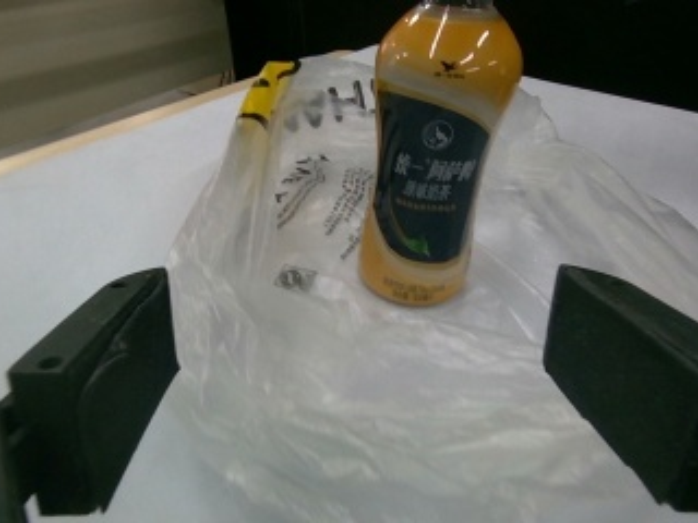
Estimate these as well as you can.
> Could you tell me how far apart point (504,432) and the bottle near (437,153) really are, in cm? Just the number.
11.9
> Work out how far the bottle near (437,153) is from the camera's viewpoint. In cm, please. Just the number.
20.1
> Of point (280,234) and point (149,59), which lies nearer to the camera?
point (280,234)
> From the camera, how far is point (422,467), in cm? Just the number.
18.4
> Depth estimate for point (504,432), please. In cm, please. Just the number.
19.9
